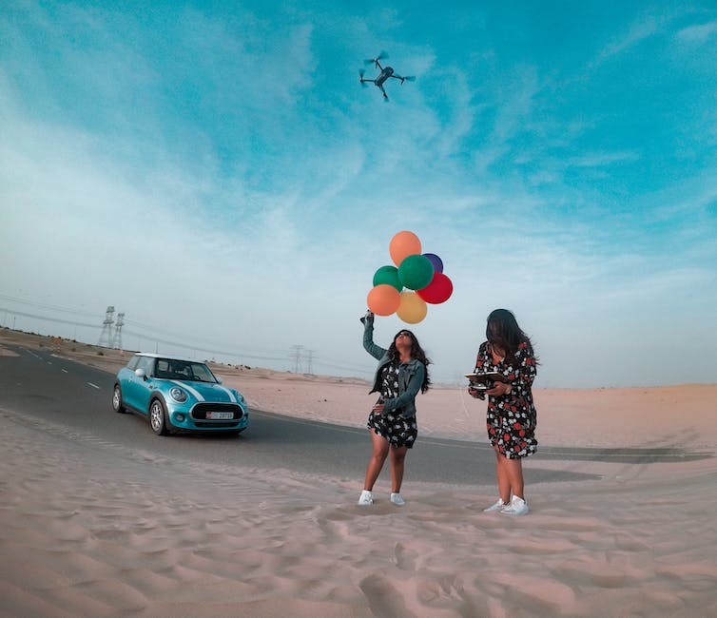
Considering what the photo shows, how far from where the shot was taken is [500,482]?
171 inches

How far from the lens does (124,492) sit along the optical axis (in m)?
4.33

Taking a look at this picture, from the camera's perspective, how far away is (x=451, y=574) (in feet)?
8.24

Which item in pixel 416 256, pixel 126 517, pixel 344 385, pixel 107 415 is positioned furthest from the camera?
pixel 344 385

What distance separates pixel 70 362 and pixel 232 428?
3236 centimetres

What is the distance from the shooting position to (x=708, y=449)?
1153 cm

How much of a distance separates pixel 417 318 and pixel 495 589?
13.1 ft

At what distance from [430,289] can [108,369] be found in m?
35.4

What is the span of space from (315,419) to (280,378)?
35.0 metres

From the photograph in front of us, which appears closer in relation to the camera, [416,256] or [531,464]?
[416,256]

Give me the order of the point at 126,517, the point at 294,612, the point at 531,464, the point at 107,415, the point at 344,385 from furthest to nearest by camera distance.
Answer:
the point at 344,385
the point at 107,415
the point at 531,464
the point at 126,517
the point at 294,612

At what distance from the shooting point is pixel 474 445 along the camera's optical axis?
1155cm

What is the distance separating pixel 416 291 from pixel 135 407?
7.93 m

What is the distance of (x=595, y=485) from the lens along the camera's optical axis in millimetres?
6652

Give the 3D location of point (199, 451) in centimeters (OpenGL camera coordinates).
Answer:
(-286, -255, -809)

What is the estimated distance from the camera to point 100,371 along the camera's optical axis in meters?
30.0

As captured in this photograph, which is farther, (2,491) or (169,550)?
(2,491)

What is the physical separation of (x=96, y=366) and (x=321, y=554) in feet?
128

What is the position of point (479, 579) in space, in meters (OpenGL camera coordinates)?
(0.66, -1.47, -2.45)

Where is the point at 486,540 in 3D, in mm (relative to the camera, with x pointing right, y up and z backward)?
(910, -1648, -3209)

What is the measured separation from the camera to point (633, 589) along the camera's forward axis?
2256 mm

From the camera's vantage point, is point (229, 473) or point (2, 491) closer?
point (2, 491)

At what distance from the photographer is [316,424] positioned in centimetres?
1384
